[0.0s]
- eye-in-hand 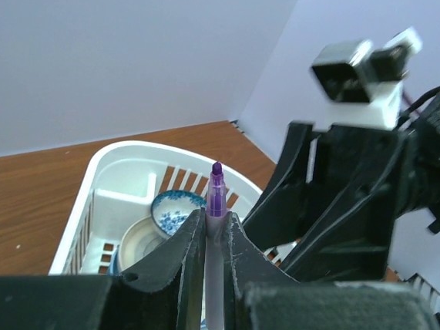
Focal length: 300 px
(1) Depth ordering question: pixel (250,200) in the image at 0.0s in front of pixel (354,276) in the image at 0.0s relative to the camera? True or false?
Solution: False
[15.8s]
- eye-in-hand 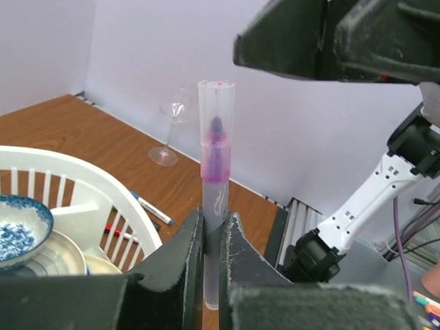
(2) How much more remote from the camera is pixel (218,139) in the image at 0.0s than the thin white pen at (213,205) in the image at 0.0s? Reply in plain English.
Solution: Subtracting the depth of the thin white pen at (213,205) in the image at 0.0s from that of pixel (218,139) in the image at 0.0s gives 0.803 meters.
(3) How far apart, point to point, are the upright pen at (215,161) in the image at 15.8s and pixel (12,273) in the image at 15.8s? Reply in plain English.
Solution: distance from the upright pen at (215,161) in the image at 15.8s to pixel (12,273) in the image at 15.8s is roughly 0.416 meters
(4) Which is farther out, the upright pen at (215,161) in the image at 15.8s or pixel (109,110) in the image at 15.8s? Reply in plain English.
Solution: Between the upright pen at (215,161) in the image at 15.8s and pixel (109,110) in the image at 15.8s, the greater distance from the camera belongs to pixel (109,110) in the image at 15.8s.
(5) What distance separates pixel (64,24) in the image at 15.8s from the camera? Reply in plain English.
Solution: The estimated depth of pixel (64,24) in the image at 15.8s from the camera is 0.777 meters.
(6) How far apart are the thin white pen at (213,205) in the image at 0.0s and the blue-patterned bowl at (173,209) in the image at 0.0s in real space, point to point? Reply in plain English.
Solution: The blue-patterned bowl at (173,209) in the image at 0.0s lies at a distance from the thin white pen at (213,205) in the image at 0.0s of about 0.406 meters.
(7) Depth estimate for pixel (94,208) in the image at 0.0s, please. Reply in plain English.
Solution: Seen from the camera, pixel (94,208) in the image at 0.0s lies at a depth of 0.478 meters.
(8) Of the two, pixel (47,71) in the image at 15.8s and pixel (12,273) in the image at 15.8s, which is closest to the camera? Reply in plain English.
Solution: Of pixel (12,273) in the image at 15.8s and pixel (47,71) in the image at 15.8s, the one nearer the lens is pixel (12,273) in the image at 15.8s.
